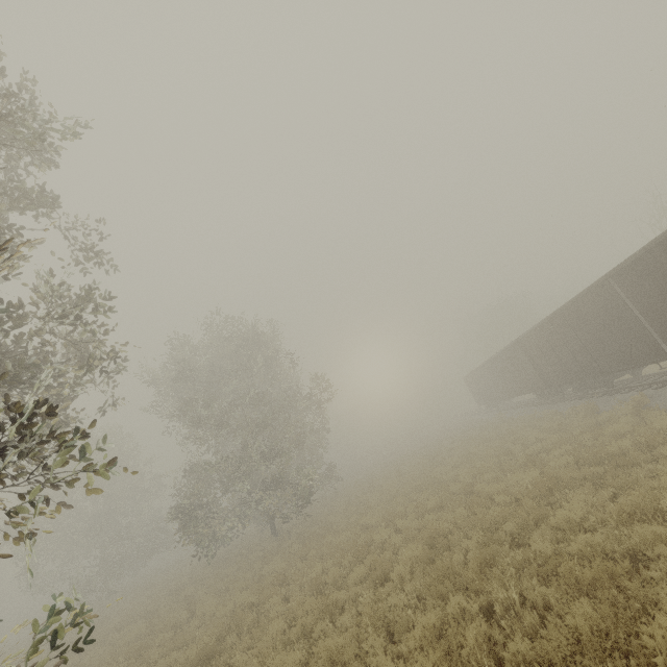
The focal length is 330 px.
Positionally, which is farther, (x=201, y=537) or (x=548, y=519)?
(x=201, y=537)

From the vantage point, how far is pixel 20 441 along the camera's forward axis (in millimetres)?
3875

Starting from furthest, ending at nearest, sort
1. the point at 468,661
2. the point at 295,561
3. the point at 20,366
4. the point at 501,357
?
1. the point at 501,357
2. the point at 295,561
3. the point at 20,366
4. the point at 468,661

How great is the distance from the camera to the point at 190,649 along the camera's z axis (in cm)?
918

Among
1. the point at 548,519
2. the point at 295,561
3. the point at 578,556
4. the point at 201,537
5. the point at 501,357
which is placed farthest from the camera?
the point at 501,357

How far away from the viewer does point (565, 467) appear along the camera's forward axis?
10602 millimetres

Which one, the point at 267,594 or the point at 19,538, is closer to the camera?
the point at 19,538

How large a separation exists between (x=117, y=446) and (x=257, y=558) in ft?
76.3

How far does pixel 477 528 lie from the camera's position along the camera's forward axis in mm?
8641

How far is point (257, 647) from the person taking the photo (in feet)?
25.8

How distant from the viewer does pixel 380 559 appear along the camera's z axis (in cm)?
955

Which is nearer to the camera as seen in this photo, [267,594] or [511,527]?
[511,527]

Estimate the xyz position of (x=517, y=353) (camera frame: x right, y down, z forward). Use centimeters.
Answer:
(1283, 142, 2327)

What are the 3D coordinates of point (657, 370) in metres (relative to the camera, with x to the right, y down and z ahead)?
(18.51, 2.12, 19.08)

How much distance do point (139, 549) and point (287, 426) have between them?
914 inches

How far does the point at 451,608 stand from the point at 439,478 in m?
11.6

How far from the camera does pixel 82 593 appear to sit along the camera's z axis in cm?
2634

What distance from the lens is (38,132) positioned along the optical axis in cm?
622

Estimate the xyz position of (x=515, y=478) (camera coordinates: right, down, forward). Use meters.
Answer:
(6.24, 4.99, 11.44)

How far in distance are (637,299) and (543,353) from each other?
27.6ft
